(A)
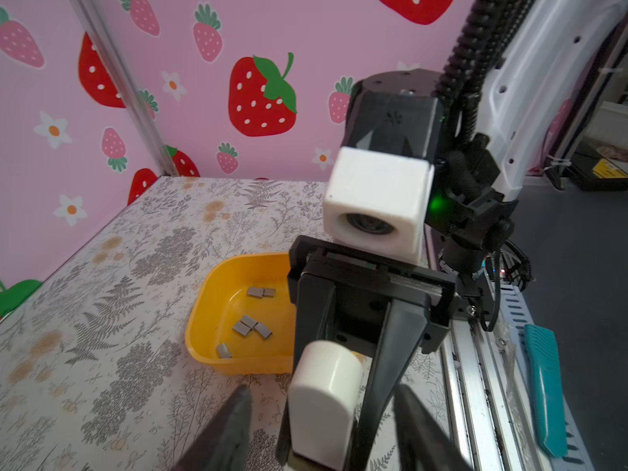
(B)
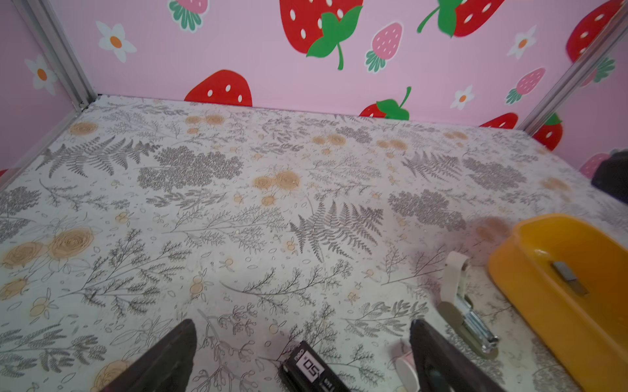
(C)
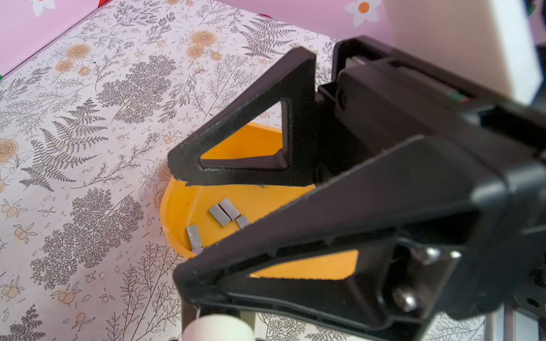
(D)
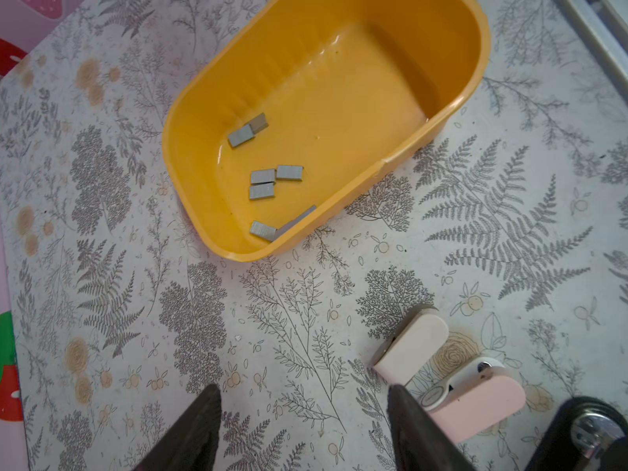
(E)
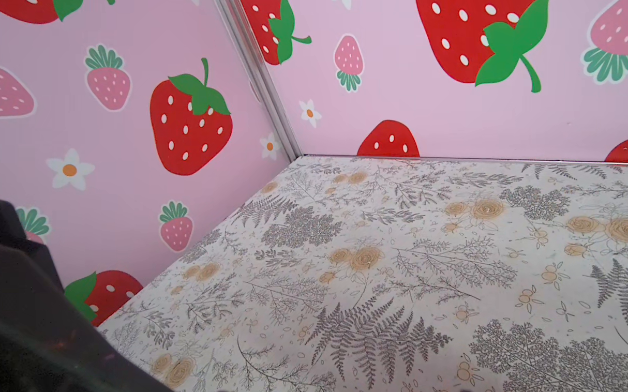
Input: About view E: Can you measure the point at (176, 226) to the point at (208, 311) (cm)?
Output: Roughly 28.2 centimeters in a straight line.
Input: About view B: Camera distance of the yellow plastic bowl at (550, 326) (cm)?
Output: 23.8 centimeters, roughly.
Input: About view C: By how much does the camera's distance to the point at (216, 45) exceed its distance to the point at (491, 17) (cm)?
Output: Something like 43.5 centimeters.
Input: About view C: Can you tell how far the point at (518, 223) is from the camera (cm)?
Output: Roughly 8.0 centimeters.
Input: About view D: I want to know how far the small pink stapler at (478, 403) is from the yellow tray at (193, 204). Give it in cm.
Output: Roughly 25.3 centimeters.
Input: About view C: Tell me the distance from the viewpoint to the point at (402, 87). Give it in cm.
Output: Maybe 10.2 centimeters.
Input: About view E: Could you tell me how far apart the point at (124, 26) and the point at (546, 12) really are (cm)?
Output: roughly 66.4 centimeters
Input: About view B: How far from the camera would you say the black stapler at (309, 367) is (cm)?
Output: 18.1 centimeters, roughly.
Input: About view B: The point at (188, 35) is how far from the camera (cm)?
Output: Somewhere near 44.3 centimeters.
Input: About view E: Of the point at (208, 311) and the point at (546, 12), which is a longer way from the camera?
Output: The point at (208, 311), I'd say.
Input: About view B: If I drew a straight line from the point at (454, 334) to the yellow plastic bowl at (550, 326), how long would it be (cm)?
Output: Close to 9.9 centimeters.
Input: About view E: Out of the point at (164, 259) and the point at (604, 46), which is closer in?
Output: The point at (604, 46), it seems.
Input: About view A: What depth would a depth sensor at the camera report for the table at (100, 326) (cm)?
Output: The depth is 43.7 centimeters.
